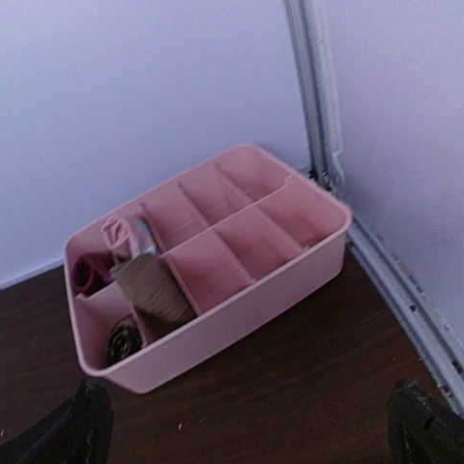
### How far apart sideways are the gripper tips and the pink divided tray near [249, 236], and in what direction? I need it in inches. Answer in JSON. Use signs: + is right.
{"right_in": 0.2}

### Along the tool's pointing axis, how far past the tip is the pink divided tray? I need it in inches. Answer in JSON.
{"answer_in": 11.4}

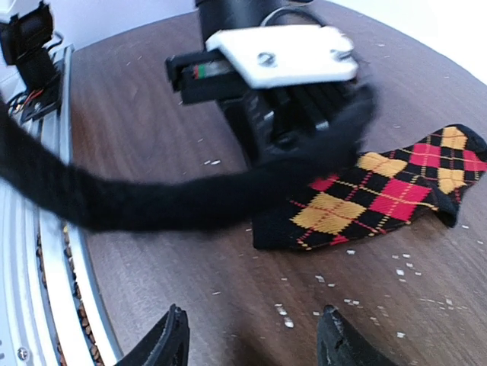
### How far apart sideways are the gripper tips and the argyle fabric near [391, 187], and in what direction? I need it in inches. Answer in JSON. Count right as positive.
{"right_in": 4.6}

### Along the tool's pointing axis, how far past the tip is the argyle fabric? I need it in inches. Answer in JSON.
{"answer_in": 4.3}

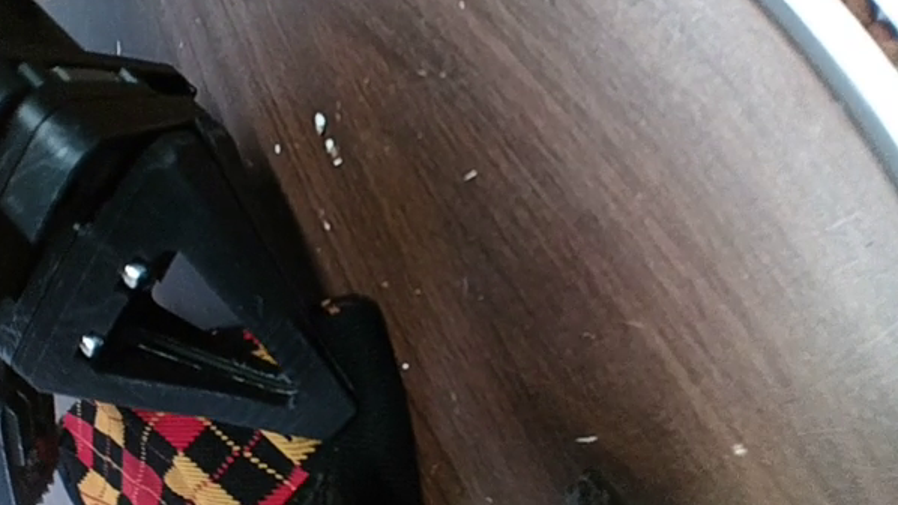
### How far apart sideways are the gripper tips and the argyle fabric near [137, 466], and in what direction? I need it in inches. Answer in JSON. Positive means right.
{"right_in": -5.3}

### Along the tool's pointing axis, how far past the tip is the argyle fabric? I need it in inches. Answer in JSON.
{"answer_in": 2.0}

